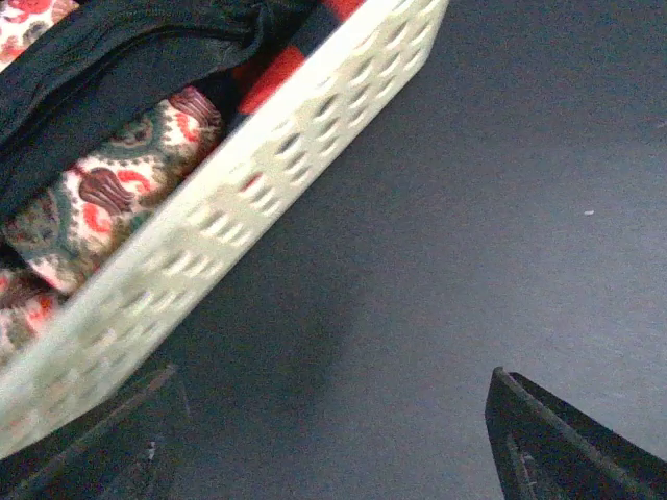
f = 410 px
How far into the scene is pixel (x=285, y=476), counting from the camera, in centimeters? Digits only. 15.3
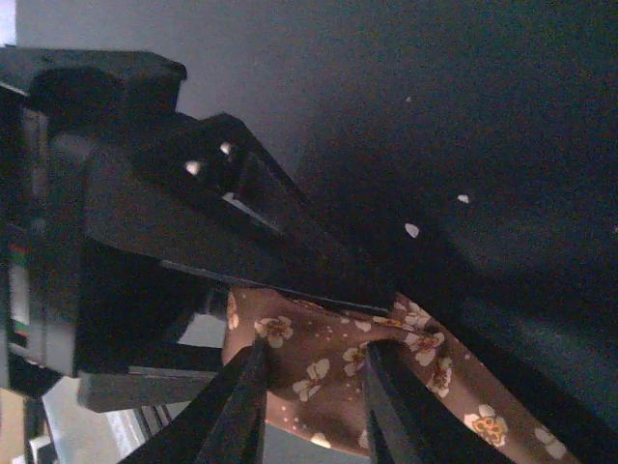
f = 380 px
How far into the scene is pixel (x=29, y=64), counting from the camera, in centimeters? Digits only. 7.5
